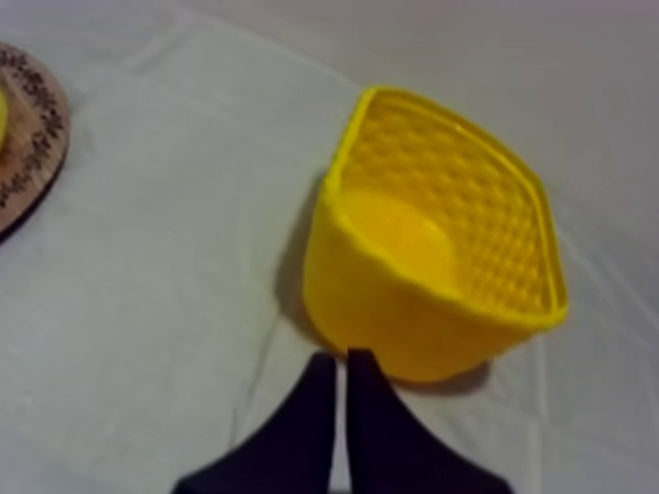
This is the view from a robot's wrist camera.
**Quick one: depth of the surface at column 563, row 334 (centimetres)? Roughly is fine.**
47 centimetres

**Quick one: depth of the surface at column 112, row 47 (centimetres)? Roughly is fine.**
50 centimetres

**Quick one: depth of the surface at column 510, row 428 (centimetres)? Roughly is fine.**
37 centimetres

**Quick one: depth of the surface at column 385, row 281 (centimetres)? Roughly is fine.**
28 centimetres

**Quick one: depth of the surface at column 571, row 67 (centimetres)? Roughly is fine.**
56 centimetres

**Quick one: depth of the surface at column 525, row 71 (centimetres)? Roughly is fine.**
58 centimetres

